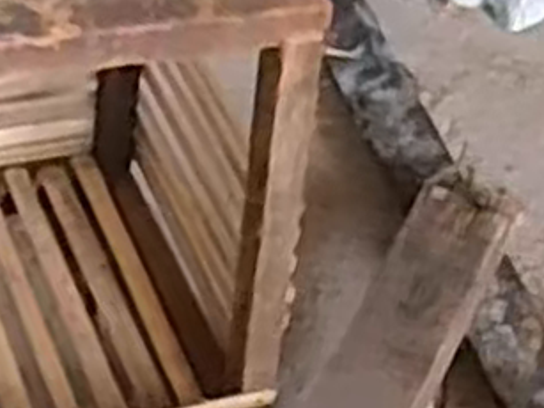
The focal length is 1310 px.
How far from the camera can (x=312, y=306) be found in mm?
984

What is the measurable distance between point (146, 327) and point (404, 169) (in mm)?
231

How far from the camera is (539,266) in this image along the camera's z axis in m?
0.985

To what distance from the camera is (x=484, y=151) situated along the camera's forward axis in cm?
106.7

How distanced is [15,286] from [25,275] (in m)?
0.011

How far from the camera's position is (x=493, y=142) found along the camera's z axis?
42.31 inches

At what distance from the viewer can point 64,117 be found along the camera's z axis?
102.2 cm

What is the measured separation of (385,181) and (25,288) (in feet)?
0.911

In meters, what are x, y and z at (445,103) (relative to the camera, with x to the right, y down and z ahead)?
(0.146, -0.084, 1.098)

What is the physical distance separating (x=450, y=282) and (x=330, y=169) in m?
0.240

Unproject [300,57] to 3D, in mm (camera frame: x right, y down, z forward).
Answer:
(14, -73, 663)

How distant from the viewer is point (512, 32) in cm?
115.8

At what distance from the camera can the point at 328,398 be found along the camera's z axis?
2.750 ft

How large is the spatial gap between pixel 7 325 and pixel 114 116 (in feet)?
0.573

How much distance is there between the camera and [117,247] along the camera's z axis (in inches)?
38.39

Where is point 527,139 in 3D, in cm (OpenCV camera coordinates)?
(21.2, -5.4, 107.6)

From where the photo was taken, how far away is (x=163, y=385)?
2.935ft

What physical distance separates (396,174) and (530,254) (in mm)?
121
